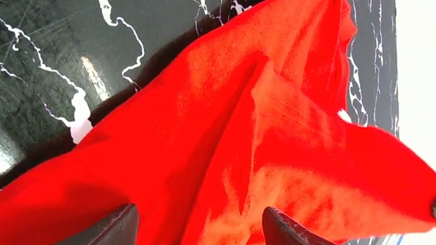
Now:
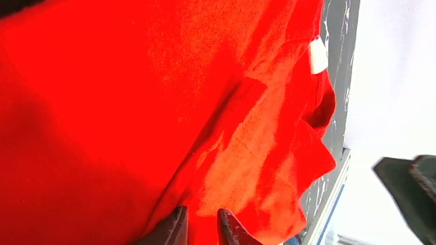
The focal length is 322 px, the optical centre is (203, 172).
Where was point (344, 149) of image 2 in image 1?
hidden
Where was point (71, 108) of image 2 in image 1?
[111, 126]
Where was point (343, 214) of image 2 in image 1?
out of view
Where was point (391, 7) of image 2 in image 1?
[435, 36]
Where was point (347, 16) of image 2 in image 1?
[379, 50]
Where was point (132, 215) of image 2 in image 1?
[156, 206]
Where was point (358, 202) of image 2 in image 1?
[432, 239]
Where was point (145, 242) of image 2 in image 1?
on the gripper
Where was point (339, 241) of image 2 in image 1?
out of view
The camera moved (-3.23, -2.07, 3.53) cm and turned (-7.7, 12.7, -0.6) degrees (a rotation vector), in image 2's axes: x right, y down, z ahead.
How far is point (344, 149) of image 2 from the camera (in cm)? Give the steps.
In image 1: hidden, so can't triangulate
Estimated depth ≈ 59.9 cm
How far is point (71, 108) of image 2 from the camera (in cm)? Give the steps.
In image 1: (111, 126)
Lens distortion: small
Without the rotation = (111, 126) rotated by (7.7, -12.7, 0.6) degrees = (23, 72)
Disparity in x = 23 − 71 = -48 px
Pixels from centre = 23 − 203 = -180 px
Depth = (focal length × move right − pixels from centre × move ahead) ÷ disparity = (322 × (-3.23) − (-180) × 3.53) ÷ (-48) = (-1040.06 − (-635.4)) ÷ (-48) = -404.66 ÷ (-48) = 8.4 cm
